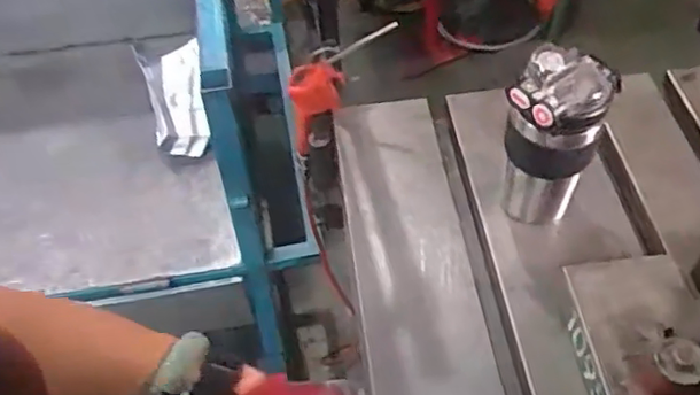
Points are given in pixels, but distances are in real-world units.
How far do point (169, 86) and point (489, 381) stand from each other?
80.4 cm

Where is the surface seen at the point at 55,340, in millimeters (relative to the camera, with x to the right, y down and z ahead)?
(-181, 88, 427)

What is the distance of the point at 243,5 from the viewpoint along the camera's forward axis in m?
2.049

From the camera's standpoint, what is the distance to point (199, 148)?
3.974 feet

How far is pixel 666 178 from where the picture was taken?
0.731 metres

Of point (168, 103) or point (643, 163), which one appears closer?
point (643, 163)

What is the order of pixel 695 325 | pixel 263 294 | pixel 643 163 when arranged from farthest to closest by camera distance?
1. pixel 263 294
2. pixel 643 163
3. pixel 695 325

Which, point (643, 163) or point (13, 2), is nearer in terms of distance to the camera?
point (643, 163)

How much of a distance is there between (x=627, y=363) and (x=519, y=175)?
0.224 meters

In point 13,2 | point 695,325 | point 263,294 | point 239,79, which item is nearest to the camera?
point 695,325

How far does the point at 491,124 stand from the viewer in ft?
2.610

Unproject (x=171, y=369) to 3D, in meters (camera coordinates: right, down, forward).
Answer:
(-0.116, 0.112, 0.450)

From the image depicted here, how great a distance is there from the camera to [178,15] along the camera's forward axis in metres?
1.320

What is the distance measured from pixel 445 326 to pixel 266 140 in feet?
4.471

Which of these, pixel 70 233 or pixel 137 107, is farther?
pixel 137 107

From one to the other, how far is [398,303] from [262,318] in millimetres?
487

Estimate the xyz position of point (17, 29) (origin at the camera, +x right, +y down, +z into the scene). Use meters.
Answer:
(-0.622, -0.315, 1.296)

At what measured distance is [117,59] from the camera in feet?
4.429

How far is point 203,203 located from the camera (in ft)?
3.882

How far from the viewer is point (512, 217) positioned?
2.394ft

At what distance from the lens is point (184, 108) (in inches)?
46.70

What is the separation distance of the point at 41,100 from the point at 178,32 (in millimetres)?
304

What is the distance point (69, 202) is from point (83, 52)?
1.117 ft
